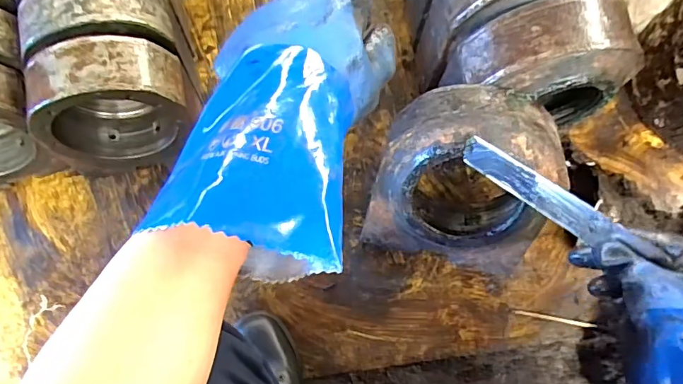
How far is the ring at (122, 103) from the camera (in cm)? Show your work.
Edge pixels: (26, 103), (199, 103)
Real size ≈ 24.9 cm
Size in pixels = 199 - 26 = 173 px
Focal length ≈ 460 px
Depth = focal length × real size / size in pixels = 460 × 24.9 / 173 = 66.2 cm
